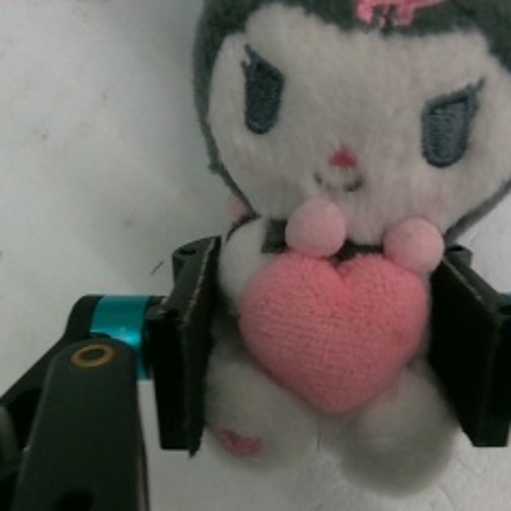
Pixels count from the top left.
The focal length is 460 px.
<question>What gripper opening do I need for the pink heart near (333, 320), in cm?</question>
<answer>2.6</answer>
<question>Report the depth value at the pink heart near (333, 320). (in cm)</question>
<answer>6.6</answer>
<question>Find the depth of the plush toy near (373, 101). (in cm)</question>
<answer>6.7</answer>
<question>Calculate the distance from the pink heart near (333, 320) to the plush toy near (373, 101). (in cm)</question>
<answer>3.2</answer>
